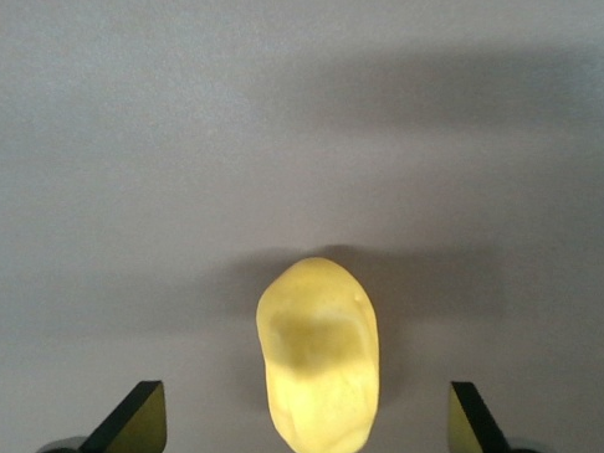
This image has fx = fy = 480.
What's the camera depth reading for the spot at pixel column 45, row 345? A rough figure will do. 25 centimetres.
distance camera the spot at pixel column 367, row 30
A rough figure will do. 19 centimetres.
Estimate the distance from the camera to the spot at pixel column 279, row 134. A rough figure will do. 20 centimetres.
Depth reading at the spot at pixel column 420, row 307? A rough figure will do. 22 centimetres.
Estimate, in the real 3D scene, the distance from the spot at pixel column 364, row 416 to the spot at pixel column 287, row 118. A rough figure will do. 12 centimetres.
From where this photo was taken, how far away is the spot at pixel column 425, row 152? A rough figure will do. 20 centimetres.
